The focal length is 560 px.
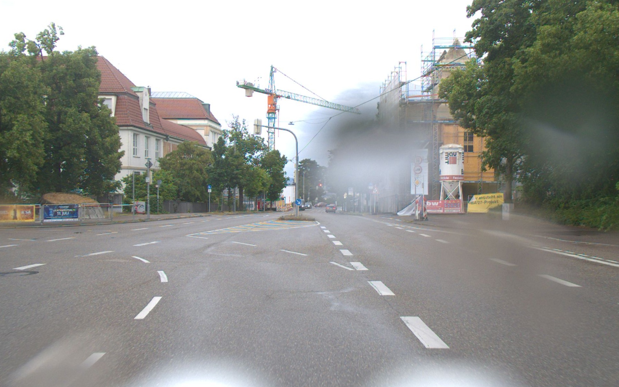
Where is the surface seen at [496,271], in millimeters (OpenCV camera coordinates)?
(3883, 1547, 11599)

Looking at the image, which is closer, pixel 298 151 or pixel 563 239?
pixel 563 239

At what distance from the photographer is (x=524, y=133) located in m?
28.3

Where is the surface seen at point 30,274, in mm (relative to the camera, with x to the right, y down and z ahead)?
(-5327, 1479, 10762)

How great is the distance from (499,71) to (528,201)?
8.10 meters

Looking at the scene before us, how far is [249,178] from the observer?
7792cm

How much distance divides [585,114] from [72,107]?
1361 inches

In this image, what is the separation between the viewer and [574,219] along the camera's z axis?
2691 centimetres

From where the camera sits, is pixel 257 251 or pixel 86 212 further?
pixel 86 212

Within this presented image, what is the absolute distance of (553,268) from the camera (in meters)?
12.1

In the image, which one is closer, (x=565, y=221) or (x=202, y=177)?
(x=565, y=221)

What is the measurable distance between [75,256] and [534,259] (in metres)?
11.2

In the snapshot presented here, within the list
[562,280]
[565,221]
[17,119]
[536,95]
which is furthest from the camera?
[17,119]

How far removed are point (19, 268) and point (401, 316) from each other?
8295mm

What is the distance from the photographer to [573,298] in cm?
864

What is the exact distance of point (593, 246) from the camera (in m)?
16.9

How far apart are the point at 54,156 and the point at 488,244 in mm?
33867

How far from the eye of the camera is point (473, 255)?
1478 centimetres

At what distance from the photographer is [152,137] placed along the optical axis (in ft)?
223

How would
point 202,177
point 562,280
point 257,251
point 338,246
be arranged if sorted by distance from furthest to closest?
1. point 202,177
2. point 338,246
3. point 257,251
4. point 562,280

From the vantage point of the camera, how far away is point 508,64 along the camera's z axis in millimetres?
28149

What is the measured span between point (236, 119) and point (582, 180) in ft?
190

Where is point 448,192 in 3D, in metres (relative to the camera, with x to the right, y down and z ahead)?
(13.76, -0.07, 55.15)
